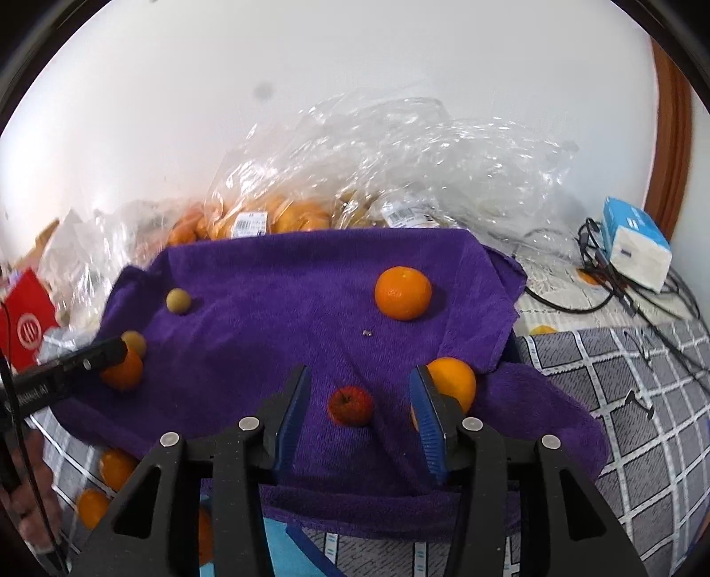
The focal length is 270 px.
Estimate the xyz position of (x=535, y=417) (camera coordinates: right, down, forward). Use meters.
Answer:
(0.079, 0.052, 0.097)

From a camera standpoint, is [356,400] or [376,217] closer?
[356,400]

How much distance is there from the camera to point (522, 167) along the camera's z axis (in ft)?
0.761

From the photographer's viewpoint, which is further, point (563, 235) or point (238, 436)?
point (563, 235)

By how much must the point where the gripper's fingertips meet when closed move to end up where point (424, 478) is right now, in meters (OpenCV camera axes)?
(0.030, 0.048, -0.020)

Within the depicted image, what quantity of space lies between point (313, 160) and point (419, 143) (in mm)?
125

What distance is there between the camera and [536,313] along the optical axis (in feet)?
0.625

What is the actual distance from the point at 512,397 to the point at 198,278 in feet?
0.943

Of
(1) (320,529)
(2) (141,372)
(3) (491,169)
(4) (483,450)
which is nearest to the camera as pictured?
(4) (483,450)

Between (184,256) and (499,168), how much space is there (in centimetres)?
35.4

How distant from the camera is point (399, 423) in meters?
0.134

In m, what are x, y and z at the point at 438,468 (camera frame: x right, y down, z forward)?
(0.022, 0.047, 0.066)

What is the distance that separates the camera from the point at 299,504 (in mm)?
82

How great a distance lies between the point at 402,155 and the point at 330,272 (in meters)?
0.156

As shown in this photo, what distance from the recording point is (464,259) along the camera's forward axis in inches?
7.91

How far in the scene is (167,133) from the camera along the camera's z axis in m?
0.303

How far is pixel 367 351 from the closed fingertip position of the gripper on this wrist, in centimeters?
4.5

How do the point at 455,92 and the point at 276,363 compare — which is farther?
the point at 455,92

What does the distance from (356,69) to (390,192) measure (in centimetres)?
18.2

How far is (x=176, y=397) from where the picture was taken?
152mm

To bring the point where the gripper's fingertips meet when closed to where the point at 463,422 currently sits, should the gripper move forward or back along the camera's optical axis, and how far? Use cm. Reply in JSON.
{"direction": "back", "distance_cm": 5.5}

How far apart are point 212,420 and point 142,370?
9.3cm

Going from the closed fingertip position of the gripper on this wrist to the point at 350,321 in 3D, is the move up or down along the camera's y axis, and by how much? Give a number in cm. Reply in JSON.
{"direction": "up", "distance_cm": 2.3}

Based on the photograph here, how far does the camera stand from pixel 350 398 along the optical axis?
0.130 metres

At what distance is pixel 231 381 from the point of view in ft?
0.534

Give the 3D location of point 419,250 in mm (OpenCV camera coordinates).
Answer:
(49, -43, 220)

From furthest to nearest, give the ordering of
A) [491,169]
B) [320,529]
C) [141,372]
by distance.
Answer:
[491,169]
[141,372]
[320,529]
